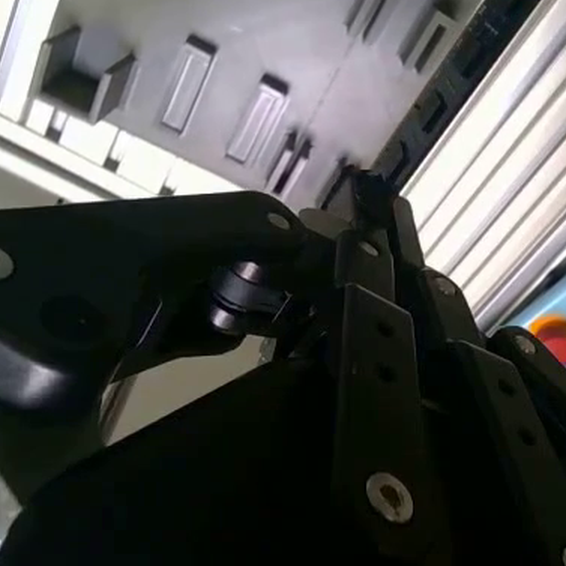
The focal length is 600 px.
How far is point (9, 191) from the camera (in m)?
1.27
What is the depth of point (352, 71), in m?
0.35
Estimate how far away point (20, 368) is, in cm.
6.4
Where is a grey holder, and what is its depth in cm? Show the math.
Location: (86, 92)
Edges: (41, 56), (127, 92)
Size in pixels = sqrt((127 - 41)^2 + (92 - 56)^2) = 93 px
Actual size ≈ 5.0 cm
Distance = focal length * actual size / size in pixels = 600 * 5.0 / 93 = 32.3 cm
